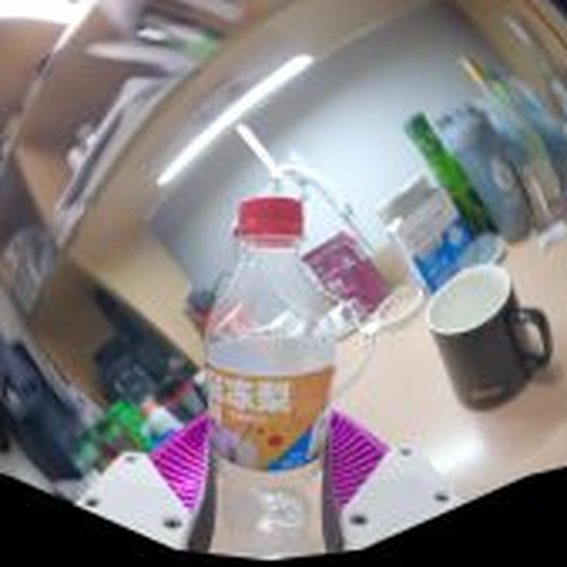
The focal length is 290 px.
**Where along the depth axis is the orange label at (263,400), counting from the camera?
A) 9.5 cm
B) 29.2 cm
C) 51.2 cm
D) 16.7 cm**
A

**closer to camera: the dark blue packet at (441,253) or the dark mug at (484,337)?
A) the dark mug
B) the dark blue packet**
A

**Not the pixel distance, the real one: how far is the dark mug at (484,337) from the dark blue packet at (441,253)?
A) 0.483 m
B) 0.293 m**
B

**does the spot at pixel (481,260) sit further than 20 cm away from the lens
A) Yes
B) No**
A

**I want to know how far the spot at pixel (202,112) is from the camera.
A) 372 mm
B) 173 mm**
A

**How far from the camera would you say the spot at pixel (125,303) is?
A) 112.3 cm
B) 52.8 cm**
B

